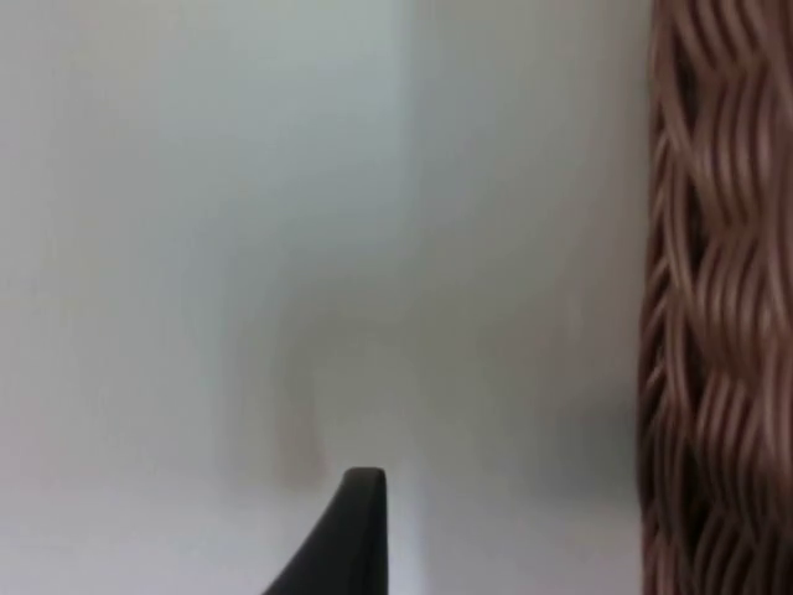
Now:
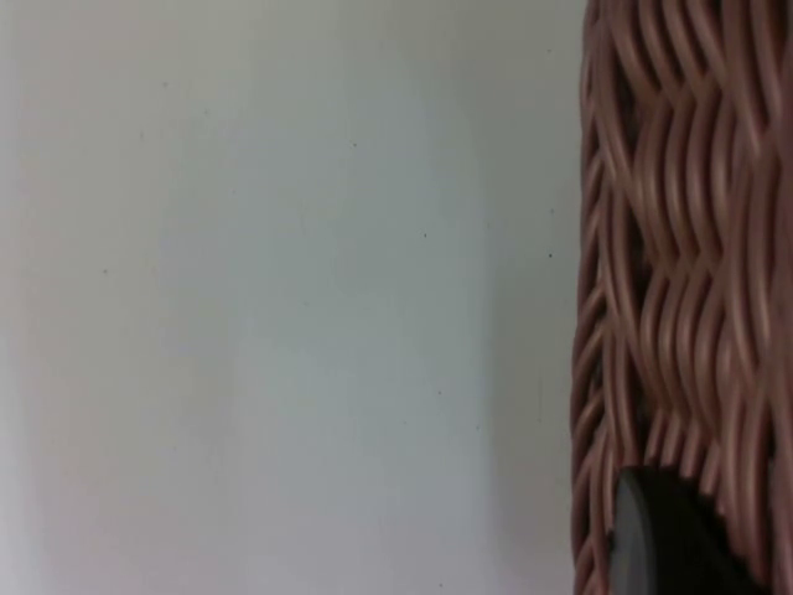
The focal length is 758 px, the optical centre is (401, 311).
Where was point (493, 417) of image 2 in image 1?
out of view
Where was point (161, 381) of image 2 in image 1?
out of view
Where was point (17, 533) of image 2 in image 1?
out of view
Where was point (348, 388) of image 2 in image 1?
out of view
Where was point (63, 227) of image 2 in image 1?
out of view
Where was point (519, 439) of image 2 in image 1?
out of view
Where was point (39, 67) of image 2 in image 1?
out of view
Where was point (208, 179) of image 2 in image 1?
out of view
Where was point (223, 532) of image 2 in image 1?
out of view
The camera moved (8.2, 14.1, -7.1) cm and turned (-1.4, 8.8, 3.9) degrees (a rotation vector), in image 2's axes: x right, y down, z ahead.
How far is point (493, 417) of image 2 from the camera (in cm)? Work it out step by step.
In image 1: out of view, so can't triangulate
Estimated depth ≈ 29.2 cm
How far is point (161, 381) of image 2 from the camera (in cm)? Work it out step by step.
In image 1: out of view, so can't triangulate
Estimated depth ≈ 23.9 cm
